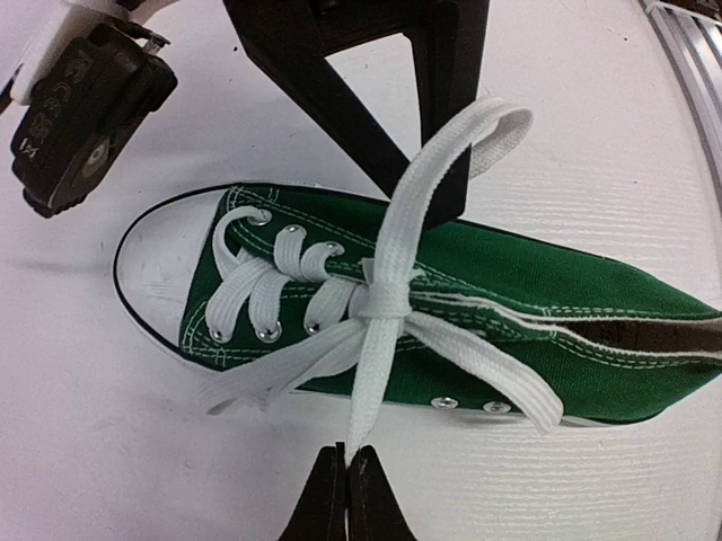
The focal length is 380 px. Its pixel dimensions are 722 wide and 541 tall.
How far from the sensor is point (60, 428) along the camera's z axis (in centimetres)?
17.5

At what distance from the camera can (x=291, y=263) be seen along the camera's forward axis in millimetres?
125

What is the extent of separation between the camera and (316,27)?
7.4 centimetres

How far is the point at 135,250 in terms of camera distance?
14.8 cm

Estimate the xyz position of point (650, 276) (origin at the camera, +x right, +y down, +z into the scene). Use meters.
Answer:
(0.115, 0.005, 0.117)

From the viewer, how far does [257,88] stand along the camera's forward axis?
221 millimetres

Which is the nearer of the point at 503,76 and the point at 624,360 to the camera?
the point at 624,360

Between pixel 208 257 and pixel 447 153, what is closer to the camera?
pixel 447 153

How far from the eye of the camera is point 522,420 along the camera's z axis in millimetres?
144

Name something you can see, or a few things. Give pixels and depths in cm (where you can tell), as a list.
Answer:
- shoe (507,283): 12.4 cm
- lace (384,300)

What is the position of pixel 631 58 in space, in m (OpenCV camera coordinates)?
(0.193, -0.141, 0.189)

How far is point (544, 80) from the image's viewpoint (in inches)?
7.56

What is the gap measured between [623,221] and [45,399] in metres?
0.353

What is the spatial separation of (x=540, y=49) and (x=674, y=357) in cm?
20.0

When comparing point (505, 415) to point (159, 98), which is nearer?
point (159, 98)

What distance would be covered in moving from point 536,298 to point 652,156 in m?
0.145

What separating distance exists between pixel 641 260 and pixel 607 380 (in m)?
0.091

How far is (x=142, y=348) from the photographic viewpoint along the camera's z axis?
0.181 meters
